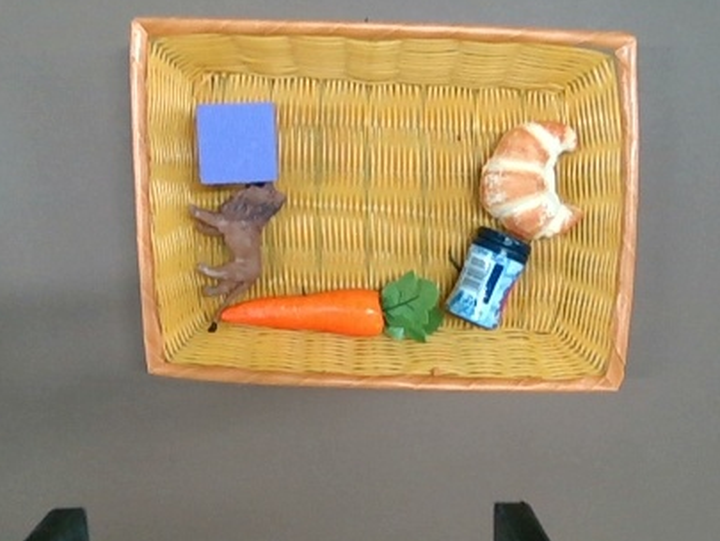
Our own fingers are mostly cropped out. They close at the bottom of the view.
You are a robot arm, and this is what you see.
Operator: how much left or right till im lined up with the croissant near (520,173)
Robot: I'd say 6.3 in right.
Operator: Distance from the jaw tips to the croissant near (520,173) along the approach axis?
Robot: Still 15.8 in.
